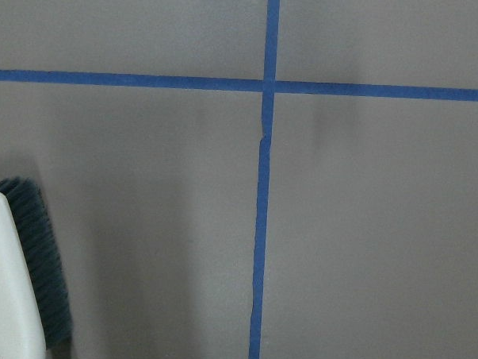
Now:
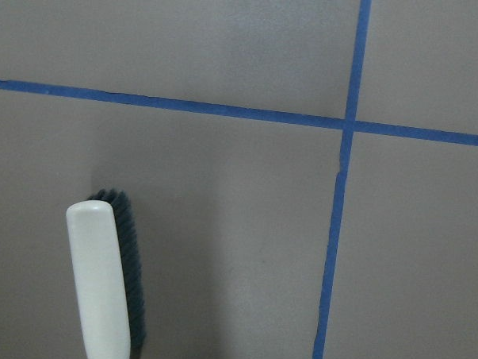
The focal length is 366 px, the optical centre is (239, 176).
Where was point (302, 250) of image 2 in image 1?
[230, 225]
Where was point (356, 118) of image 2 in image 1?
[276, 78]
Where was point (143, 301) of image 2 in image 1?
[66, 293]
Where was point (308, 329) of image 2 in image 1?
[244, 306]
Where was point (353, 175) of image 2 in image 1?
[278, 140]
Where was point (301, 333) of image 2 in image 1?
[237, 310]
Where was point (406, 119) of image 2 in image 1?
[329, 76]
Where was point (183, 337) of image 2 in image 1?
[114, 327]
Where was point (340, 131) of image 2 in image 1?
[259, 93]
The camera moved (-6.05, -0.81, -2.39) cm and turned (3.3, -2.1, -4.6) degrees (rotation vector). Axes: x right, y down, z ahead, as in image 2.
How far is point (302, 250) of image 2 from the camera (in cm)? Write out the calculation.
Match in image 1: (230, 225)
Lens distortion: small
Corrected for the turn = (230, 225) rotated by (-3.3, 2.1, 4.6) degrees = (239, 246)
Disparity in x = 239 - 302 = -63 px
Pixels from centre = 239 - 239 = 0 px
Depth = (focal length × move right - pixels from centre × move ahead) / disparity = (366 × (-6.05) - 0 × (-2.39)) / (-63) = (-2214.3 - 0) / (-63) = -2214.3 / (-63) = 35.1 cm
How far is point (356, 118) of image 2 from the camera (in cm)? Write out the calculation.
Match in image 1: (276, 78)
Lens distortion: small
Corrected for the turn = (276, 78) rotated by (-3.3, 2.1, 4.6) degrees = (296, 104)
Disparity in x = 296 - 356 = -60 px
Pixels from centre = 296 - 239 = 57 px
Depth = (focal length × move right - pixels from centre × move ahead) / disparity = (366 × (-6.05) - 57 × (-2.39)) / (-60) = (-2214.3 - (-136.23)) / (-60) = -2078.07 / (-60) = 34.6 cm
